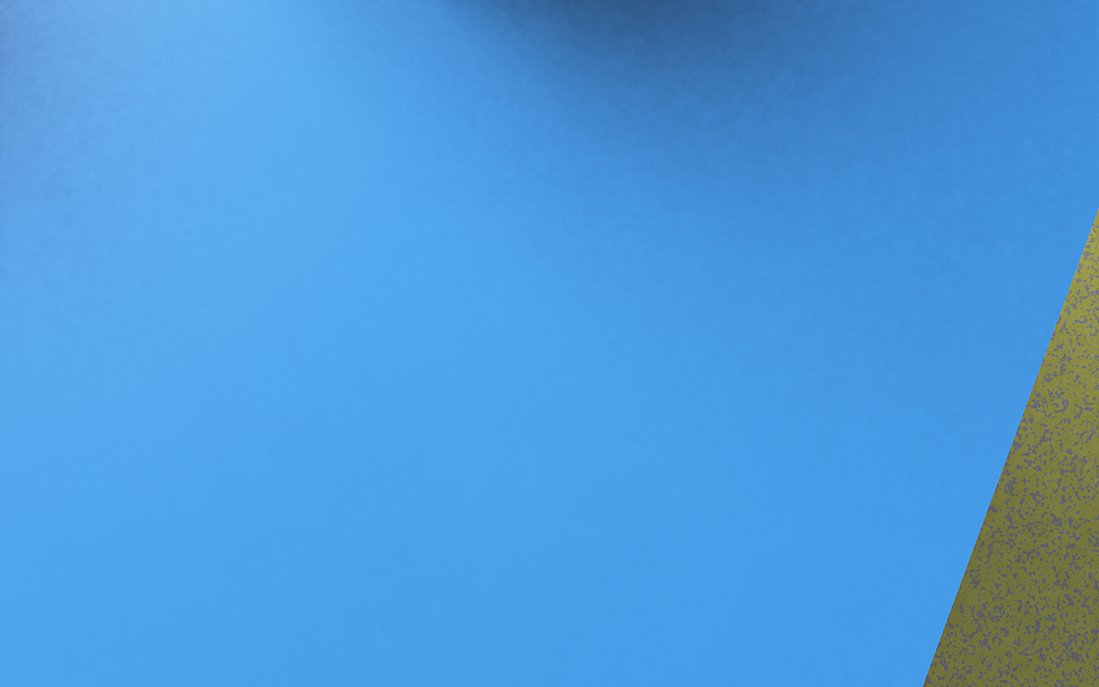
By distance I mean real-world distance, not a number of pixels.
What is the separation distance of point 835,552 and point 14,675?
0.129 metres

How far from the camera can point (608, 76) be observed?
223 mm

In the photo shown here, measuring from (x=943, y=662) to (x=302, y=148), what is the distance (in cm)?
38.2

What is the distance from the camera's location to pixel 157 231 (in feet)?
0.727

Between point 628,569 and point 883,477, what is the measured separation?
0.043 metres

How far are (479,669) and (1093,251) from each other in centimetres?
39.8

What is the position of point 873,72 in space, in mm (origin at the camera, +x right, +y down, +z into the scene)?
(52, -44, 223)

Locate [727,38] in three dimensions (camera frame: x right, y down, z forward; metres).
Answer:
(0.029, -0.049, 0.224)

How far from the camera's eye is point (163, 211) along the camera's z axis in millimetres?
222

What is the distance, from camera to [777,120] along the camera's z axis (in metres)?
0.223

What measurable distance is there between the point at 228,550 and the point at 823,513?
9.3cm

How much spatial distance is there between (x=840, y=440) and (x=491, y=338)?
57 millimetres

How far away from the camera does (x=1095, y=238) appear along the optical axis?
1.753 feet

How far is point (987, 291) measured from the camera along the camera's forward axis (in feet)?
0.721

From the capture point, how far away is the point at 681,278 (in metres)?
0.220

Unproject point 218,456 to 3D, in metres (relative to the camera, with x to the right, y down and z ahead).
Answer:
(-0.052, 0.018, 0.218)

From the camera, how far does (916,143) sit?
0.222 meters

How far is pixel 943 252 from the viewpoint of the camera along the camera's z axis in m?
0.220
